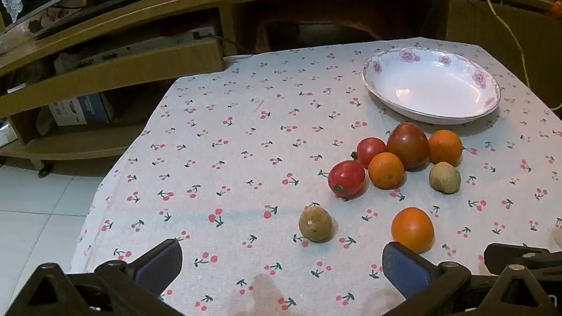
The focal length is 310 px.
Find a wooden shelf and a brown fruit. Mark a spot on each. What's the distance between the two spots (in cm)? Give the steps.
Wooden shelf: at (118, 22), depth ≈ 42.8 cm
Brown fruit: at (315, 224), depth ≈ 22.4 cm
Difference across the image ≈ 42.0 cm
Depth difference = 42.8 − 22.4 = 20.4 cm
Total distance = √(difference across the image² + depth difference²) = √(42.0² + 20.4²) = 46.7 cm
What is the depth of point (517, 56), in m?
0.472
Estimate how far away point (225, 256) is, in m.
0.232
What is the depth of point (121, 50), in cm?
51.4
